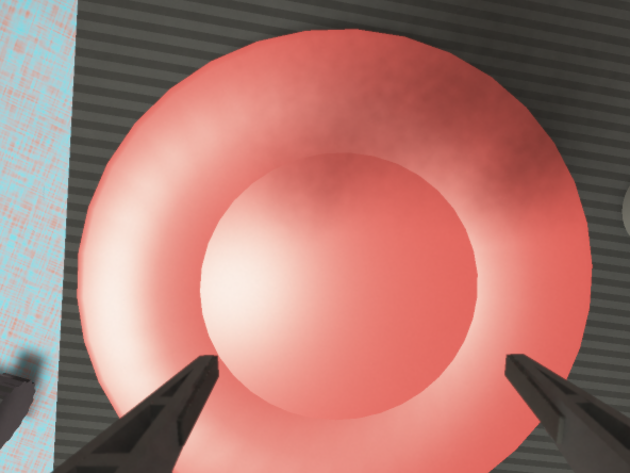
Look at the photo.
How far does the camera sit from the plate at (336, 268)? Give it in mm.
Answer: Around 208 mm.
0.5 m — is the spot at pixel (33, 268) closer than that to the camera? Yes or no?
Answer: Yes.
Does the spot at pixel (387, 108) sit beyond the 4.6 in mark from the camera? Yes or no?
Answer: Yes.
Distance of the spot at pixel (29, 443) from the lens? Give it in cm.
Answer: Around 23 cm.
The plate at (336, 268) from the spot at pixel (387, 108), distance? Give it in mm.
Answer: Around 88 mm.
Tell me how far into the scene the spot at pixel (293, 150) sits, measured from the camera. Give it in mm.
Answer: Around 194 mm.
